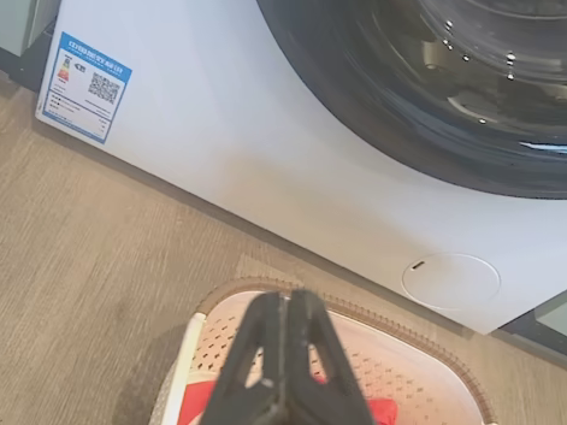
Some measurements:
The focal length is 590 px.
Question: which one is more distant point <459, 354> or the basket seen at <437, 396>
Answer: Point <459, 354>.

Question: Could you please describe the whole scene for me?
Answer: A white front-loading washing machine with a dark round door stands on a wood-look floor, with a blue and white label stuck near its lower corner. In front of it is a light-coloured basket with small holes and a brownish rim, holding something red. A dark gripper reaches in over the basket from the bottom of the view.

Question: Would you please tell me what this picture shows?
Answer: It shows a gripper above a perforated basket with red contents, on the floor in front of a white washing machine.

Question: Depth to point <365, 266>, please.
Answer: 70.4 cm.

